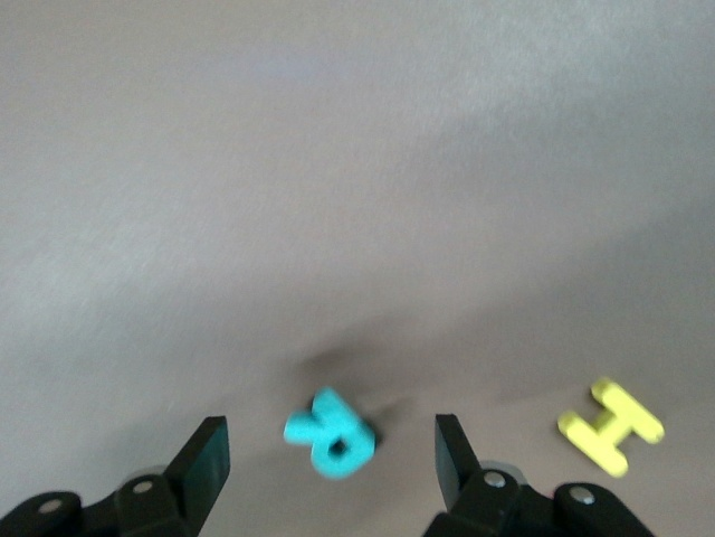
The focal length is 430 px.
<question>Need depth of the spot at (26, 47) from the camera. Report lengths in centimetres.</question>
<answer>16.5 cm from the camera.</answer>
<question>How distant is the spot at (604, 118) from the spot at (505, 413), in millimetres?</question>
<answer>About 125 mm, straight-line.</answer>
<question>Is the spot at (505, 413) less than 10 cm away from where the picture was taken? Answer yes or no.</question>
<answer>no</answer>
